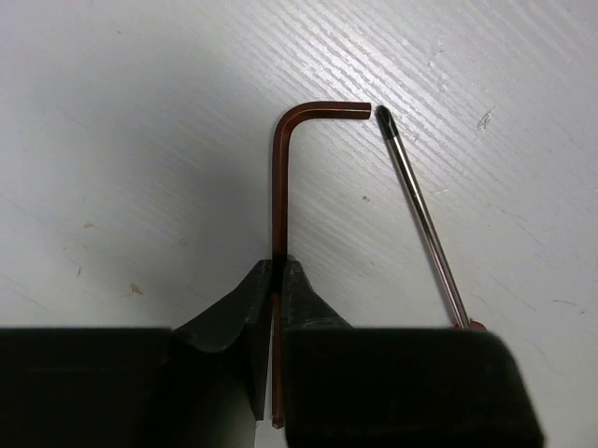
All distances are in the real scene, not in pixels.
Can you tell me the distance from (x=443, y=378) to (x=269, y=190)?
116mm

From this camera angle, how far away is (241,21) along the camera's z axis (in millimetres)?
125

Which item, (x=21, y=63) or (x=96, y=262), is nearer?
(x=21, y=63)

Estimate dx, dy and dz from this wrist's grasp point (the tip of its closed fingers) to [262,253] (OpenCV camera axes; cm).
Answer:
(-0.7, -0.6, 0.0)

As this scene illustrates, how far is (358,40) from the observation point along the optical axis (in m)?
0.13

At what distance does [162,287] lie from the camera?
153 mm

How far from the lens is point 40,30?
12.5 cm

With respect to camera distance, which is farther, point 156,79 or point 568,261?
point 568,261

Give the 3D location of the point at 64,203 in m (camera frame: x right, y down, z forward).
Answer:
(-0.089, -0.010, 0.142)

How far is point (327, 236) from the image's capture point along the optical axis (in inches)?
5.83

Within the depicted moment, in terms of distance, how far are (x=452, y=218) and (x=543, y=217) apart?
0.04 m

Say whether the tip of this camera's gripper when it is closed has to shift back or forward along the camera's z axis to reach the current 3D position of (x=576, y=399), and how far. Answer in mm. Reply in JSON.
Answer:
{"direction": "forward", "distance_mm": 25}

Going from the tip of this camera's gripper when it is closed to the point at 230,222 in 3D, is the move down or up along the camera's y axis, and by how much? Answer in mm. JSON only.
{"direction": "up", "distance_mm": 19}

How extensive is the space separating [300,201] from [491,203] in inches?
3.00

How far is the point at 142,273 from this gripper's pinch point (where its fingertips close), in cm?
5.7

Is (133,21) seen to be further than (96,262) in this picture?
No

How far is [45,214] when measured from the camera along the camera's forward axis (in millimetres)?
143

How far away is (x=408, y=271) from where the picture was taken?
15.3cm

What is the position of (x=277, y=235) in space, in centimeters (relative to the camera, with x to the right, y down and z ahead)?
(-0.6, 0.3, 14.7)

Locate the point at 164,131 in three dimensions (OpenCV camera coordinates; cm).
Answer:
(-4.7, -3.6, 13.5)

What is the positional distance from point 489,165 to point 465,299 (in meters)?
0.06

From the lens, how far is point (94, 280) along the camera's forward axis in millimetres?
152

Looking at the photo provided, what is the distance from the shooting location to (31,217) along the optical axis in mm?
144

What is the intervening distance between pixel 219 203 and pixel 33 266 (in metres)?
0.08

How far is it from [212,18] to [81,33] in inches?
1.79
